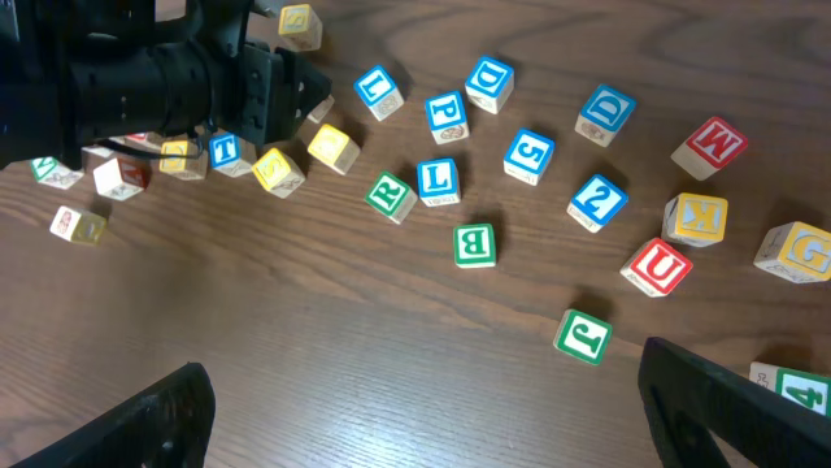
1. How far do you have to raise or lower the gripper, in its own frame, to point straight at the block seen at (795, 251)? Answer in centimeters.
Down: 5.4 centimeters.
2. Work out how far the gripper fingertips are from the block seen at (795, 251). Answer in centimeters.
30.9 centimeters.
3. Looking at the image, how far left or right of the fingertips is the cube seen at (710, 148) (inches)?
Right: 8.3 inches.
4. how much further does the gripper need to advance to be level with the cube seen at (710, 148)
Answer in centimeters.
22.3 centimeters.
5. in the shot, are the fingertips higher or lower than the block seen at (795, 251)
Lower.
